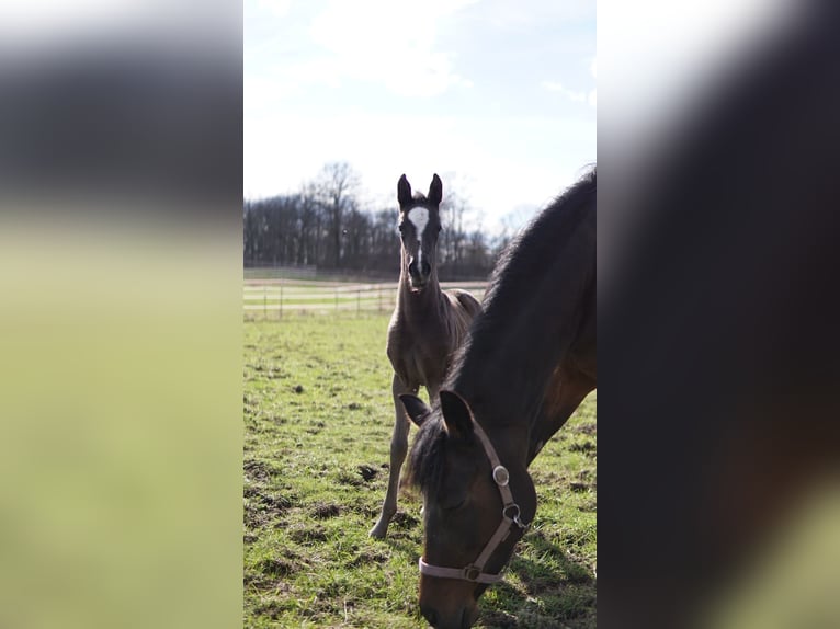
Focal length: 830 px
Q1. Work out how far the leather halter near [497, 536] is from the camera's viewpoint. [m]
A1. around 2.32 m

Q2. I'd like to know the width of the leather halter near [497, 536]. [m]
A2. around 0.29 m

